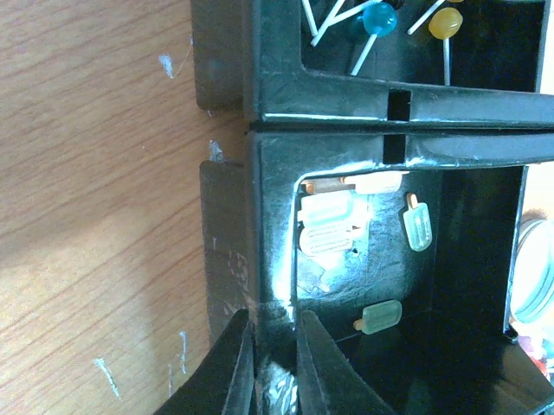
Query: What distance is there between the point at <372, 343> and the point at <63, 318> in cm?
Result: about 14.6 cm
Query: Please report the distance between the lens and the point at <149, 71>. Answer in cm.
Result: about 12.1 cm
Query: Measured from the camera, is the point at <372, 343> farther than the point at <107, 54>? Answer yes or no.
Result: yes
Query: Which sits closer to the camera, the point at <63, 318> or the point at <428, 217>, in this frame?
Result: the point at <63, 318>
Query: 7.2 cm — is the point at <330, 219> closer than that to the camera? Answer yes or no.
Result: no
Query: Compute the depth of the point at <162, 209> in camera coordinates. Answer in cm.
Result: about 13.1 cm
